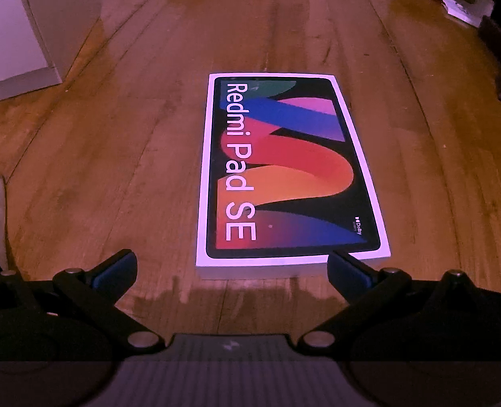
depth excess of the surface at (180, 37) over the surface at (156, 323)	24.3 cm
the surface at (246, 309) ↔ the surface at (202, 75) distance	33.3 cm
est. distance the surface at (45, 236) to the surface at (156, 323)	16.3 cm
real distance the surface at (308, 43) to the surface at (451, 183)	33.2 cm
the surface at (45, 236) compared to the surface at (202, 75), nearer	the surface at (45, 236)
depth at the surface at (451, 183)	32.3 cm
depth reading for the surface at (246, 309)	24.5 cm
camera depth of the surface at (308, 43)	46.6 cm
